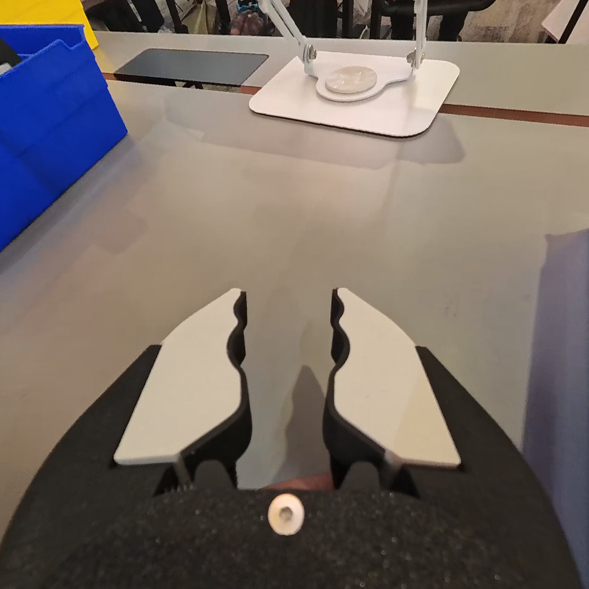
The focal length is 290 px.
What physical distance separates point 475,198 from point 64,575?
31.4 centimetres

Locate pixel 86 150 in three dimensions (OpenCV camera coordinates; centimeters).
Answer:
(-24.1, -16.5, 34.5)

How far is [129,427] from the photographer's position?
65mm

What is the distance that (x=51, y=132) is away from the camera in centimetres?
30.6

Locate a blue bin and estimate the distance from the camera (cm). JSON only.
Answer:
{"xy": [18, 146], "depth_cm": 28.2}

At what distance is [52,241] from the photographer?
29.1cm

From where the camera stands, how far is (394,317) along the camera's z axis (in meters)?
0.205

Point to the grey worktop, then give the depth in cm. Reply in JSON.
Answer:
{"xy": [280, 210], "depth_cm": 27.9}

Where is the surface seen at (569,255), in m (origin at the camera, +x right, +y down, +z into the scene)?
(0.199, -0.027, 0.216)

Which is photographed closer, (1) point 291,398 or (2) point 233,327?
(2) point 233,327

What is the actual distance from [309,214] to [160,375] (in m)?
0.221

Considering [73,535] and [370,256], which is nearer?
[73,535]

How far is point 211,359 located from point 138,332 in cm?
16.7

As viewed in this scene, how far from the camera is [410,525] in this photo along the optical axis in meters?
0.046

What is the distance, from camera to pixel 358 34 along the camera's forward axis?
225.2 cm

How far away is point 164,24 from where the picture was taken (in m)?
2.769

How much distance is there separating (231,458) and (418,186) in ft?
0.915

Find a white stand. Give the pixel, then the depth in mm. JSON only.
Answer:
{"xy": [352, 93], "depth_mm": 362}

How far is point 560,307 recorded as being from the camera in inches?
7.68
